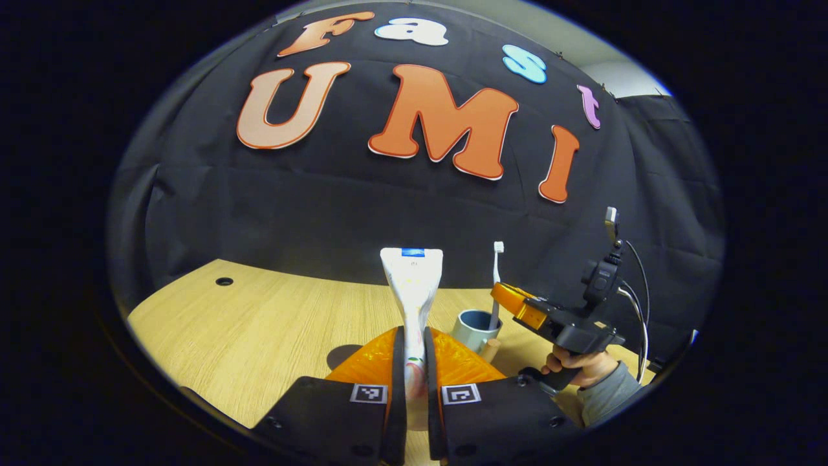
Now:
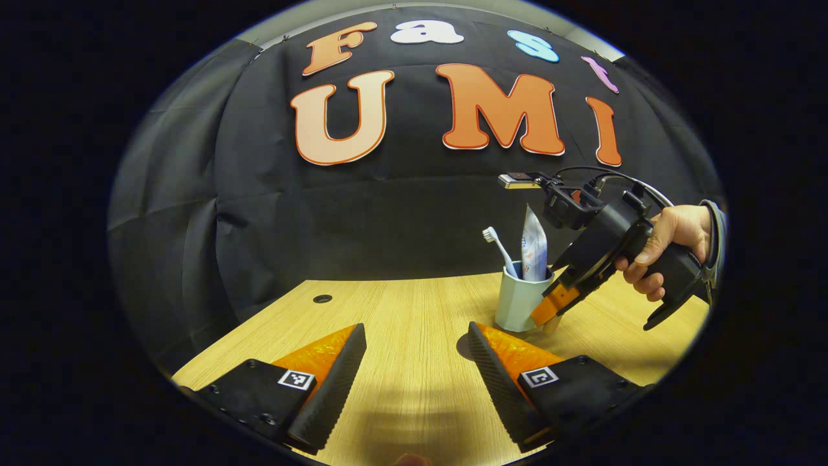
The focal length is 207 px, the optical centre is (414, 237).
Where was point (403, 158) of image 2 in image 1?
[324, 153]
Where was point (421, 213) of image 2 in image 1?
[328, 213]
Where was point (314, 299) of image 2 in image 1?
[217, 280]
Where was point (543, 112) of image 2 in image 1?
[491, 132]
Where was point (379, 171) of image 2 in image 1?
[298, 163]
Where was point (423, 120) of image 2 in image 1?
[359, 118]
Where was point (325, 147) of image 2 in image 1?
[258, 130]
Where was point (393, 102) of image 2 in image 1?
[337, 95]
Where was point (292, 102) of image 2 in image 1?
[253, 81]
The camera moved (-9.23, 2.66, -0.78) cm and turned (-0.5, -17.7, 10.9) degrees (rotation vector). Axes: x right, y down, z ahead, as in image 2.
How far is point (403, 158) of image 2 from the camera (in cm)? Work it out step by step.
Same point in image 1: (324, 153)
Lens distortion: too large to triangulate
Depth ≈ 50.4 cm
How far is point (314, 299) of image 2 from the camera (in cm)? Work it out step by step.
Same point in image 1: (217, 280)
Lens distortion: too large to triangulate
Depth ≈ 52.8 cm
